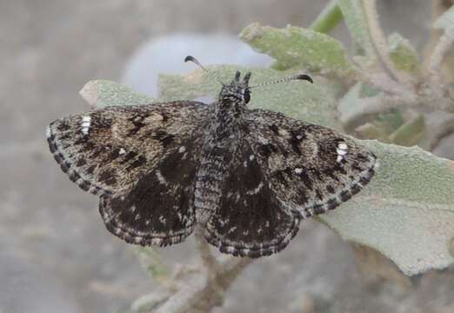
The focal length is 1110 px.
What's the distance from my viewpoint to the butterfly?
[a] 301 mm
[b] 163 mm
[c] 48 mm
[d] 88 mm
d
How long would the butterfly be if I held it up to a ruler? A rough figure will do.
25 mm.
what is distance between the butterfly at (208, 169) and the fuzzy green leaf at (299, 49)
[a] 12 mm
[b] 43 mm
[c] 23 mm
a
